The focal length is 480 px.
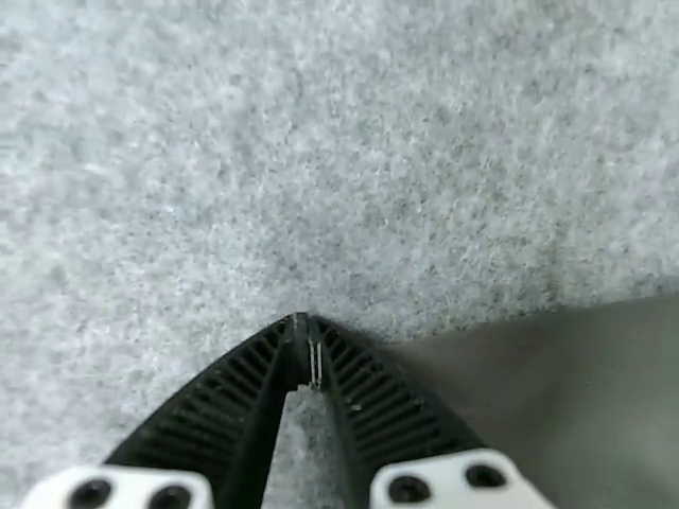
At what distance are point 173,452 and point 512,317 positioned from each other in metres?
0.096

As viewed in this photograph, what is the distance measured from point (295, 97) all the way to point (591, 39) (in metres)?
0.077

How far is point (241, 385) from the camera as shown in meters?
0.100

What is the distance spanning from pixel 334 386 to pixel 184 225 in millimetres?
54

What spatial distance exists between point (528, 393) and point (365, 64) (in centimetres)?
9.9

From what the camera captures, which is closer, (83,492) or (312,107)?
(83,492)

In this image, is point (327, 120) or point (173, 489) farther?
point (327, 120)

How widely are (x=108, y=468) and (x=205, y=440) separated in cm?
1.6

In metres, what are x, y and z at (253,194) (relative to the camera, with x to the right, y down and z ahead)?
(-0.018, -0.013, 0.121)

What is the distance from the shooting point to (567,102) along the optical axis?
126 millimetres

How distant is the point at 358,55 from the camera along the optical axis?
0.118 meters

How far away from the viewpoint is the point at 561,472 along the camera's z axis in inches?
5.52

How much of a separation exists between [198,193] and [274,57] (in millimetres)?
37

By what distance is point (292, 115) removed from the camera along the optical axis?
118 millimetres

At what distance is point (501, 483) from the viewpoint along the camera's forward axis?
0.247 ft

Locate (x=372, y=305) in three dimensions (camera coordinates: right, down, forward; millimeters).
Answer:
(13, 16, 130)

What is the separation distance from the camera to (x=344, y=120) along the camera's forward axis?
0.120m

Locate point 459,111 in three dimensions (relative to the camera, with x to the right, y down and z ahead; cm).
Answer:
(3.4, -3.5, 12.3)

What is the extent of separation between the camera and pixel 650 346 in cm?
13.6

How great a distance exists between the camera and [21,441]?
126 mm

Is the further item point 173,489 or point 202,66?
point 202,66
